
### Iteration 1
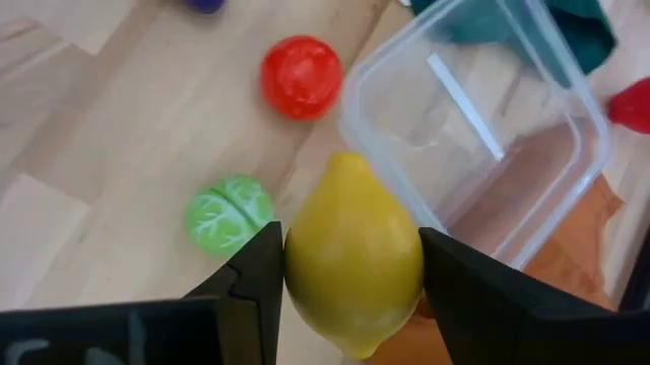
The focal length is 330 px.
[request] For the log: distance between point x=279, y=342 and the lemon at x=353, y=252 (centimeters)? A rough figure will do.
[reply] 3

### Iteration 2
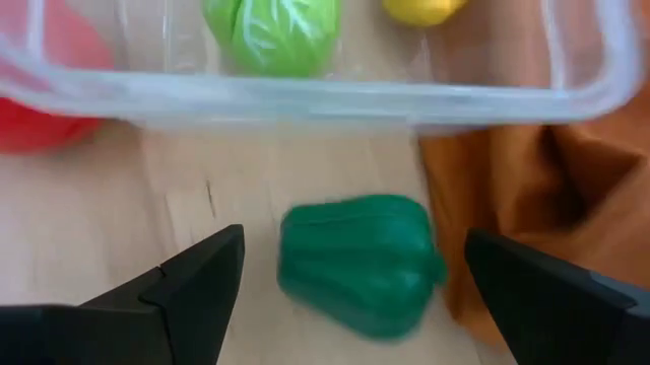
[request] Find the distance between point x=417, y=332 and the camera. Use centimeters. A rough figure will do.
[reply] 14
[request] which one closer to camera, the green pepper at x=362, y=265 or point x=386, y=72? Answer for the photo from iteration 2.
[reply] green pepper at x=362, y=265
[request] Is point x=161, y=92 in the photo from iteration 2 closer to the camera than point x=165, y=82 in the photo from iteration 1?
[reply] Yes.
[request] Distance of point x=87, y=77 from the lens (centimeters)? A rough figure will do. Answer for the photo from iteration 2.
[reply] 7
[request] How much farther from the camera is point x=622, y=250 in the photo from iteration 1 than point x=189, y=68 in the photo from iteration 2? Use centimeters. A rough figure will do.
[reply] 22
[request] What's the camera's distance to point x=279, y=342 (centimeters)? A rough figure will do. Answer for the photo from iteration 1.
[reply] 6
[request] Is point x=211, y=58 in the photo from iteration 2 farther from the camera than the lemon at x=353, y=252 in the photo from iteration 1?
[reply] Yes.
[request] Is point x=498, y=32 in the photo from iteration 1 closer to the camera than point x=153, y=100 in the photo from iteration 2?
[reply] No.
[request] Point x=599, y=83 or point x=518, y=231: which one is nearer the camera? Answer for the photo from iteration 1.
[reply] point x=518, y=231
